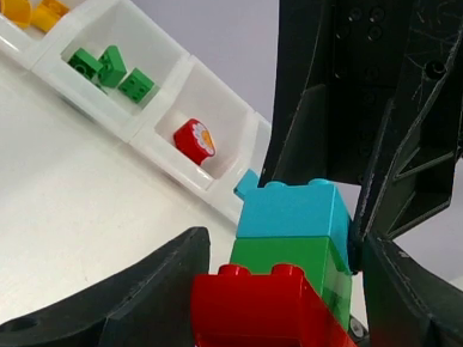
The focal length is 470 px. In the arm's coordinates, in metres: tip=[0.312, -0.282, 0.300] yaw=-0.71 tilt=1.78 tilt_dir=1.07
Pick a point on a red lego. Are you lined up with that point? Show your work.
Red lego: pixel (263, 328)
Going straight down, the gripper lands at: (283, 238)
Gap right in the picture ~ -0.007 m
Gap up in the picture ~ -0.041 m
Picture right, in the arm's axes = (cos(yaw), sin(yaw)) = (cos(-0.71), sin(-0.71)) = (0.758, -0.652)
Picture up, in the arm's axes = (-sin(yaw), cos(yaw)) = (0.652, 0.758)
Move = gap right * picture right + gap up * picture up = -0.007 * (0.758, -0.652) + (-0.041) * (0.652, 0.758) = (-0.032, -0.027) m
New position = tip + move = (0.312, -0.282) + (-0.032, -0.027) = (0.280, -0.309) m
Length of the move = sqrt((-0.032)**2 + (-0.027)**2) = 0.042 m
Lined up (within 0.02 m)? 0.042 >= 0.02, so no
